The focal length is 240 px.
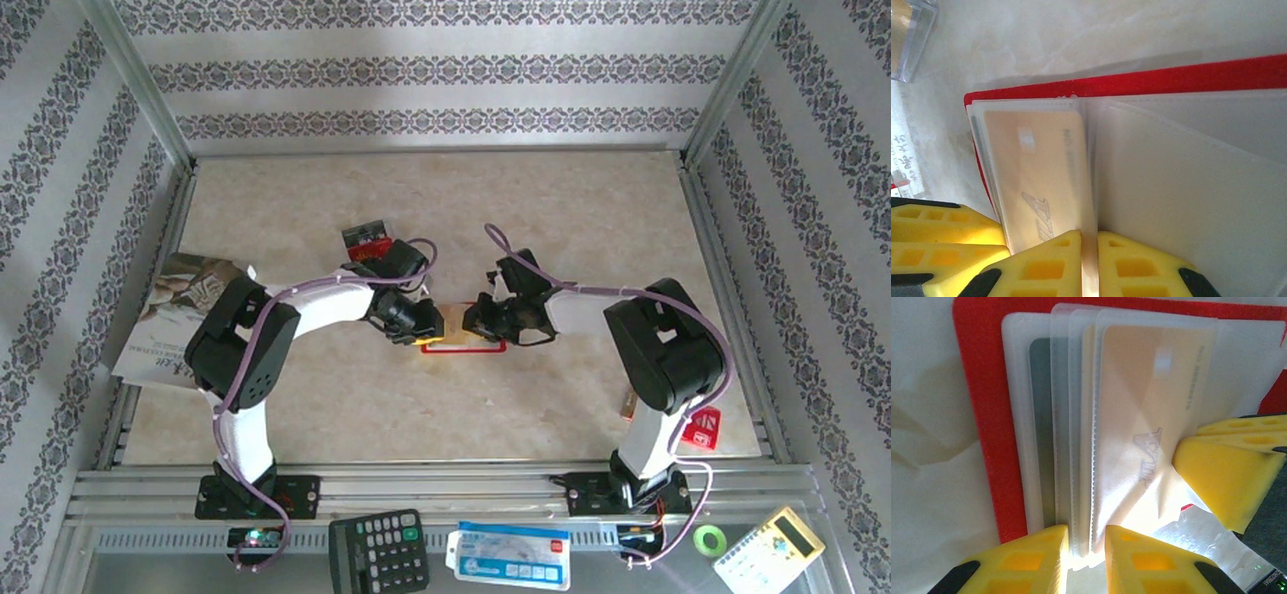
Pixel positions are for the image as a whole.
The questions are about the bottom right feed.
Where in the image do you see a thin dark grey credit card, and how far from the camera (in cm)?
(1041, 421), 7.0 cm

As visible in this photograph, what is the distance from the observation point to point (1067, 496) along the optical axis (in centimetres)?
8.5

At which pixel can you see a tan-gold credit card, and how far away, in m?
(1151, 396), 0.085 m

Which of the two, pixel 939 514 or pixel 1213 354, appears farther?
pixel 1213 354

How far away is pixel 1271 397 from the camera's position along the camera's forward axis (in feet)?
0.473

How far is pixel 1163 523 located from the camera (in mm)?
126

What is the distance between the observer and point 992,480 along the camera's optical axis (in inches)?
2.89

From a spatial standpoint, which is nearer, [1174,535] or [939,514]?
[939,514]

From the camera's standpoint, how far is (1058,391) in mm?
69

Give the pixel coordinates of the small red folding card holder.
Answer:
[983, 421]

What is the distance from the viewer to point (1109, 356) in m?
0.068

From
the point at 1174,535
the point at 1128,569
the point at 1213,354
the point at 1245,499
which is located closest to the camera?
the point at 1128,569

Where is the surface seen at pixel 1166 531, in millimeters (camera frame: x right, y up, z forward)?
(50, -51, 148)

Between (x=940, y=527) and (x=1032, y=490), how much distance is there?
0.031 metres

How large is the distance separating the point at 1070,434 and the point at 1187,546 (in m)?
0.142

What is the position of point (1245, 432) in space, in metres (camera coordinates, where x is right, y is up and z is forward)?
(0.068, 0.007, 0.103)

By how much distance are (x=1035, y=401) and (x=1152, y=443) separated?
0.050 meters

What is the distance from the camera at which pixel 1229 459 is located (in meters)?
0.087

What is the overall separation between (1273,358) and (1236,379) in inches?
1.37

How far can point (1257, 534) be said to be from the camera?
0.085 meters
